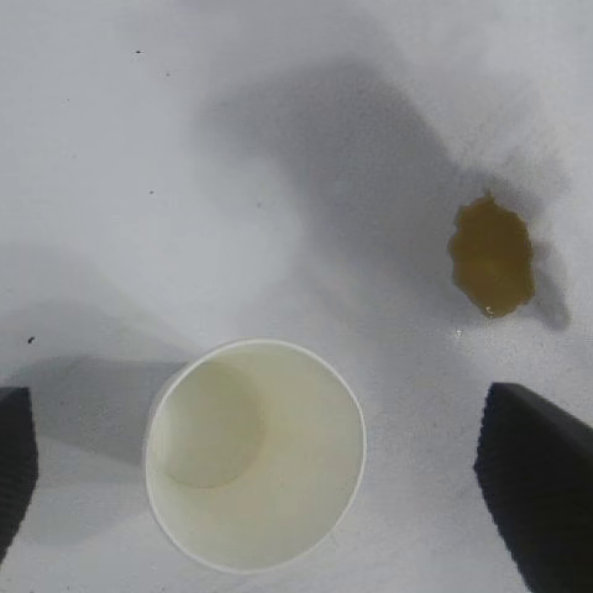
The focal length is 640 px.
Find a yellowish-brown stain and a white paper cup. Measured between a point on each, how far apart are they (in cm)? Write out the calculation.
Yellowish-brown stain: at (492, 252), depth: about 29.2 cm
White paper cup: at (255, 447), depth: about 25.7 cm
Gap across the image: about 13.4 cm
Depth gap = 29.2 - 25.7 = 3.5 cm
Straight-line distance = sqrt(gap across the image^2 + depth gap^2) = sqrt(13.4^2 + 3.5^2) = 13.8 cm
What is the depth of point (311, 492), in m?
0.216
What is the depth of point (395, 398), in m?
0.278
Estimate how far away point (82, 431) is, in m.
0.239
